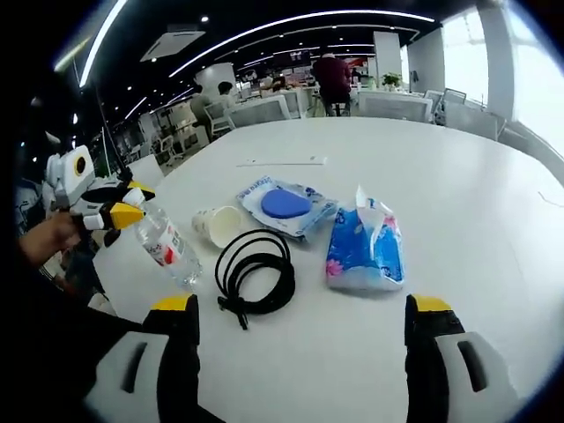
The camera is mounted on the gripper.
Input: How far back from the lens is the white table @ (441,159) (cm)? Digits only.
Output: 45.7
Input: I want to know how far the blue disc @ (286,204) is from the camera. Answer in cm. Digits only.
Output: 37.3
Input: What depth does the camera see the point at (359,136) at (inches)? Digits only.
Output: 25.7
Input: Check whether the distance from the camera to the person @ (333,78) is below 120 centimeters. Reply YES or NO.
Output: NO
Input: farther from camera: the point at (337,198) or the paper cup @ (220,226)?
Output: point at (337,198)
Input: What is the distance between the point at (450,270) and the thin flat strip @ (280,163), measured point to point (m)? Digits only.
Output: 0.520
